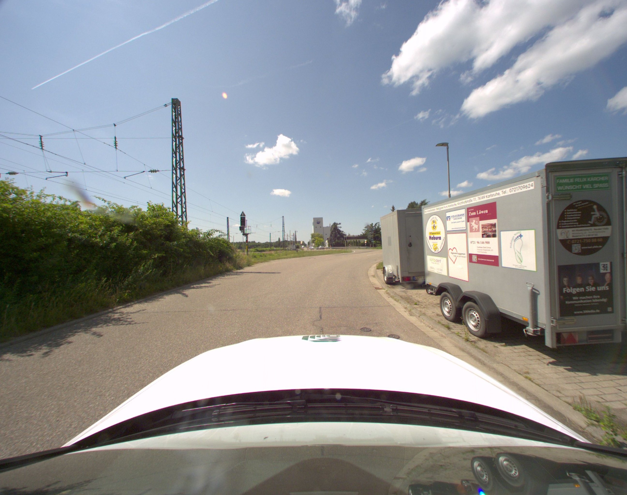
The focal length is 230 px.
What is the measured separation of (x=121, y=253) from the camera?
7.36 m

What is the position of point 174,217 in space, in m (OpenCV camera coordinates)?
(-6.29, -1.23, 10.30)

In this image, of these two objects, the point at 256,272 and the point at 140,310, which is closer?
the point at 140,310

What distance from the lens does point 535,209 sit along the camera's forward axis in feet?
9.34

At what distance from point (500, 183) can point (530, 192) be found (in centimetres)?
50

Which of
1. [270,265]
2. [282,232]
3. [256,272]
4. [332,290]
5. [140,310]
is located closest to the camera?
[140,310]

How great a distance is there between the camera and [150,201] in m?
9.98

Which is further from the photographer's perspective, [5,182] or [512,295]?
[5,182]

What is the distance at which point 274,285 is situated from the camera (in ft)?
29.7

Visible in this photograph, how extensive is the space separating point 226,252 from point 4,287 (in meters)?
11.2

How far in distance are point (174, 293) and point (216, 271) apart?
15.7ft

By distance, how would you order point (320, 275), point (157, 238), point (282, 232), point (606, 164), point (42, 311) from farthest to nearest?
point (282, 232)
point (320, 275)
point (157, 238)
point (42, 311)
point (606, 164)

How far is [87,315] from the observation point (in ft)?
16.6

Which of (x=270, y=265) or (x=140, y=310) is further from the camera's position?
(x=270, y=265)

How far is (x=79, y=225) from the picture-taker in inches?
249

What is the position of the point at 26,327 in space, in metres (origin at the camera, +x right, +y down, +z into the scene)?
(-5.09, 1.40, 4.10)

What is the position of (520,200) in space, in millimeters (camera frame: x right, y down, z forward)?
(2629, -590, 3042)

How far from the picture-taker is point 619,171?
9.01ft

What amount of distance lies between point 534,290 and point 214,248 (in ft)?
42.6

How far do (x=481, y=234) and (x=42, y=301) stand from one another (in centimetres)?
830

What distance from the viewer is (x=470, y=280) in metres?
4.12

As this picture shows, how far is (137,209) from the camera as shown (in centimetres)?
808

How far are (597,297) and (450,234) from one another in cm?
213
